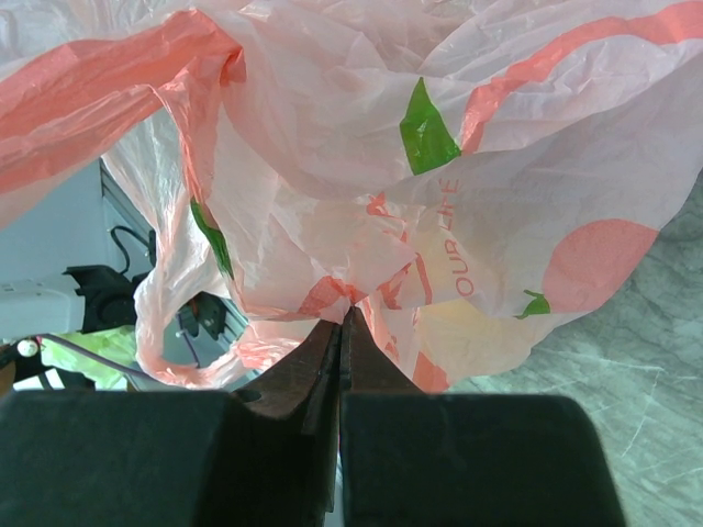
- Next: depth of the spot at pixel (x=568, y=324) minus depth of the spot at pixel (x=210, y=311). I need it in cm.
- approximately -34.1 cm
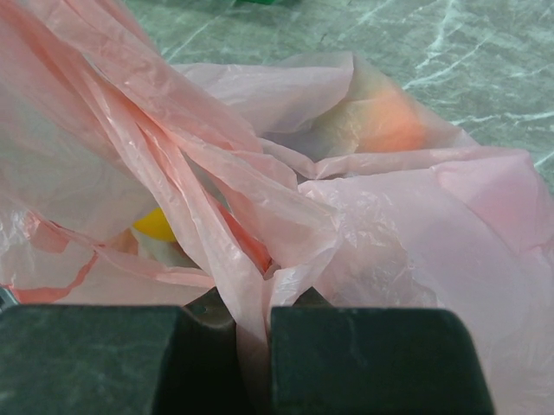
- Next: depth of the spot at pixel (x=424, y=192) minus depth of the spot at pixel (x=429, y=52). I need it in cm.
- approximately -7.6 cm
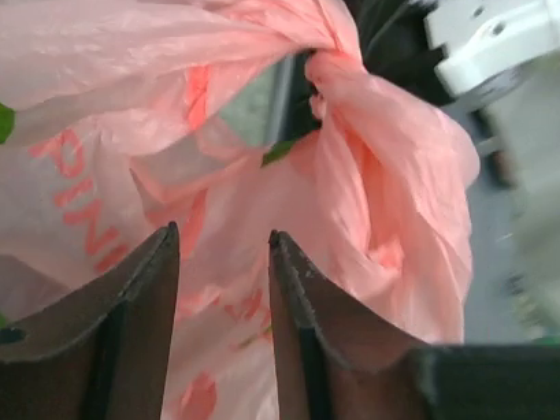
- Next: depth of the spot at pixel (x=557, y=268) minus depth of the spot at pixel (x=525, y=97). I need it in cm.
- approximately 27.5 cm
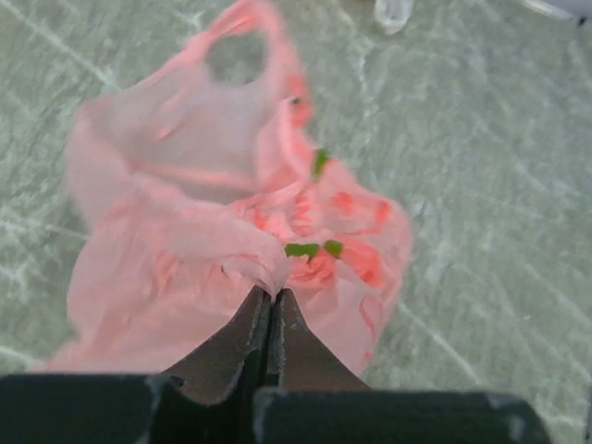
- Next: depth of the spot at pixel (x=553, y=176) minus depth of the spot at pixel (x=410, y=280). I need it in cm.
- approximately 7.7 cm
